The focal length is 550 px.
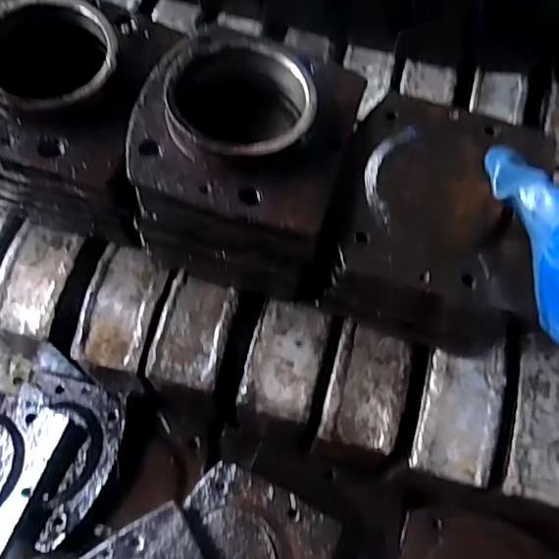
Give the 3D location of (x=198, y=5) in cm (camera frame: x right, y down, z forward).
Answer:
(-9.4, -31.9, 64.5)

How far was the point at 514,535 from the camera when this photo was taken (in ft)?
1.694

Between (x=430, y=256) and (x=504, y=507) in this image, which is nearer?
(x=430, y=256)

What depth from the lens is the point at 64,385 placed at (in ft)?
1.986

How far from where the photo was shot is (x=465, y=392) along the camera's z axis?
17.33 inches

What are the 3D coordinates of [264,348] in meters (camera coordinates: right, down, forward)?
(-0.013, 0.057, 0.458)

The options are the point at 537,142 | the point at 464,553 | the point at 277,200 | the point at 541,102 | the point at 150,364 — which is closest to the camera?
the point at 277,200

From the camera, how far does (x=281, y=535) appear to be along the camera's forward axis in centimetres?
49.4

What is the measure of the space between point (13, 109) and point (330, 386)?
0.317m

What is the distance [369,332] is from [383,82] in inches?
11.78

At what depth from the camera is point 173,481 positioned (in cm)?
55.7

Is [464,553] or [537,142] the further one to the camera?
[464,553]

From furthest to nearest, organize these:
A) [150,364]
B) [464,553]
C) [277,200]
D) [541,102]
[541,102] > [464,553] > [150,364] > [277,200]

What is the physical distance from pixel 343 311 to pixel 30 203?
28.8cm

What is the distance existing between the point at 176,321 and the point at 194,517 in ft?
0.611

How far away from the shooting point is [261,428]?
56.4 cm

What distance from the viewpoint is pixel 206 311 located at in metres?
0.471

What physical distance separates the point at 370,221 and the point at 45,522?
417 millimetres

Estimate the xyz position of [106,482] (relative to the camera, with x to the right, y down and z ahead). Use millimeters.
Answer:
(-170, 200, 545)

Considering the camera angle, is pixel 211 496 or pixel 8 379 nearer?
pixel 211 496

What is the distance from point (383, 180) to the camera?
0.394 meters

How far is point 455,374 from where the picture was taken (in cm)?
44.7

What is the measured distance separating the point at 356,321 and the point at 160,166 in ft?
0.670
